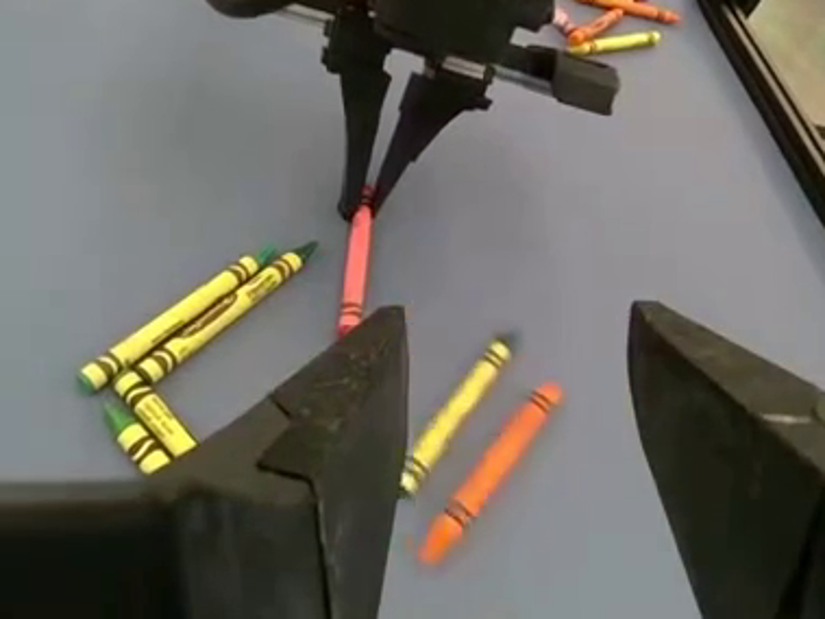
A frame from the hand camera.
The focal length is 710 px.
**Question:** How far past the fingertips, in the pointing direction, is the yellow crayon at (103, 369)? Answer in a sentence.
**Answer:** Projected onto the approach axis, the distance from the fingertips to the yellow crayon at (103, 369) comes to 11.6 cm.

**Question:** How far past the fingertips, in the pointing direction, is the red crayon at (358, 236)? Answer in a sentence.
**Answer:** Projected onto the approach axis, the distance from the fingertips to the red crayon at (358, 236) comes to 20.0 cm.

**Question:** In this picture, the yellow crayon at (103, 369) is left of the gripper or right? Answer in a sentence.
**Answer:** Measured against the claw, the yellow crayon at (103, 369) lies left.

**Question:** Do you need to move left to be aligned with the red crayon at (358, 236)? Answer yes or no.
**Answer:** yes

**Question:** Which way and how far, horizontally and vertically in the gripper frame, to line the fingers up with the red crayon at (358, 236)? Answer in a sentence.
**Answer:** The alignment correction needed for the red crayon at (358, 236) in the tool frame is 5.1 cm to the left and 6.0 cm down.

